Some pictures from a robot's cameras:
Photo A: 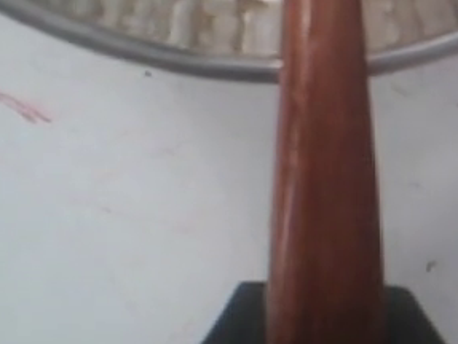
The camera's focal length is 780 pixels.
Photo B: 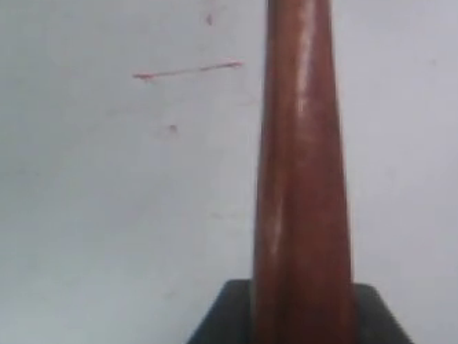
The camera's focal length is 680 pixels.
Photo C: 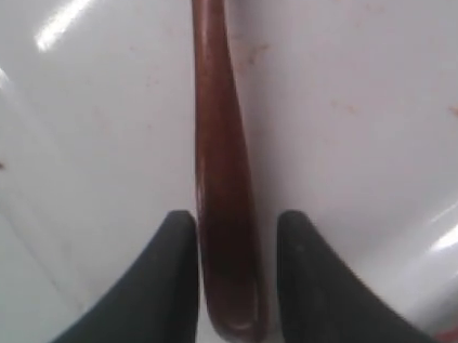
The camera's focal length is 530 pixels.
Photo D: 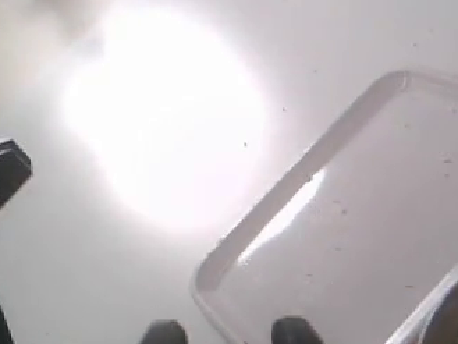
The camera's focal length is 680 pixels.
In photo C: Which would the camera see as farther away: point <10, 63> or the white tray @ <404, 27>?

point <10, 63>

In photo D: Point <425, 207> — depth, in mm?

483

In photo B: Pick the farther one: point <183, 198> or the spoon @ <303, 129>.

point <183, 198>

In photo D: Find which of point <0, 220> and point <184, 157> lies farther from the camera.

point <0, 220>

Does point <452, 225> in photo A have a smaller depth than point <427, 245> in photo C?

No.

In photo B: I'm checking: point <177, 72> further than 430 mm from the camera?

No.

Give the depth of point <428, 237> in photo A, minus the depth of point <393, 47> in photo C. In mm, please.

45

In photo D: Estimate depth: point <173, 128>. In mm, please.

744

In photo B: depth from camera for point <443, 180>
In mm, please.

373

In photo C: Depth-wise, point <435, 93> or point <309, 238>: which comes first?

point <309, 238>

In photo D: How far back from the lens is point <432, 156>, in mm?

513

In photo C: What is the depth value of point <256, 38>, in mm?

137

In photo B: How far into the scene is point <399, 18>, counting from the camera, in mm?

299

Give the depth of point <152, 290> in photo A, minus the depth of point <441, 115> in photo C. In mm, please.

47

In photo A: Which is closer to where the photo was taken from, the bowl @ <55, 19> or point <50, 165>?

bowl @ <55, 19>

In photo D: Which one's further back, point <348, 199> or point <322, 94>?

point <322, 94>

